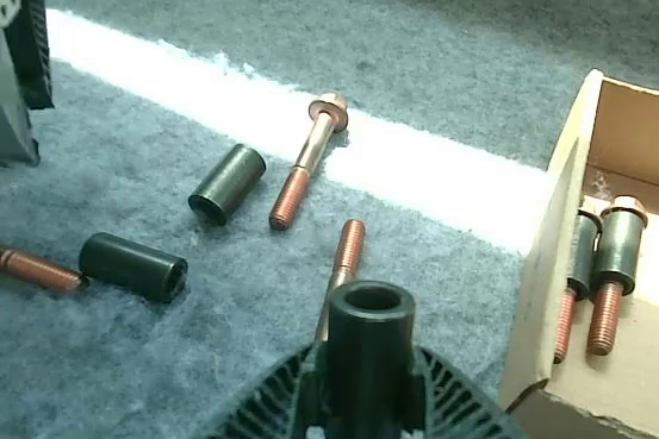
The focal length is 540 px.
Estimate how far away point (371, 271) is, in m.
0.220
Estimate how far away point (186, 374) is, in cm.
18.8
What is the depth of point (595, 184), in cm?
26.1
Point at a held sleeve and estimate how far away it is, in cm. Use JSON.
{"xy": [367, 330], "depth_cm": 11.1}
